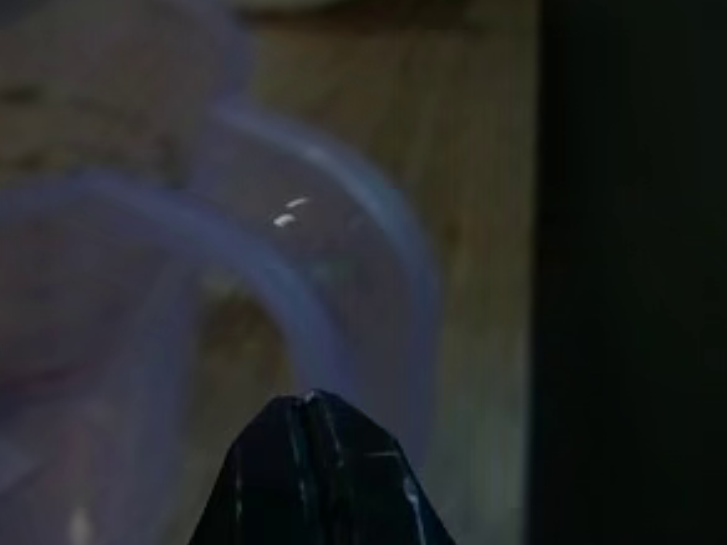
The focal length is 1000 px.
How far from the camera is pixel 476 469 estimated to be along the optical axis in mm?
240

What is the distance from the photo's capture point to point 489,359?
275mm

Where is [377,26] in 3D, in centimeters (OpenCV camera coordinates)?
(0.5, -11.3, 47.3)

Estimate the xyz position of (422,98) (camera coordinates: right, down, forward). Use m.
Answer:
(0.023, -0.070, 0.413)

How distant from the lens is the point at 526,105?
421 millimetres

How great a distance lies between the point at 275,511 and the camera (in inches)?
3.11

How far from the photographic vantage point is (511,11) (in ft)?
1.697

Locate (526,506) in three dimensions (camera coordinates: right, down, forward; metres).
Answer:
(0.037, 0.054, 0.234)

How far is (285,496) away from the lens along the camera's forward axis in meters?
0.081

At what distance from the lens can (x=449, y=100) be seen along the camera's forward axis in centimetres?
41.4

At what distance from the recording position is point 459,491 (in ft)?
0.761

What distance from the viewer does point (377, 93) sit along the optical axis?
0.413m
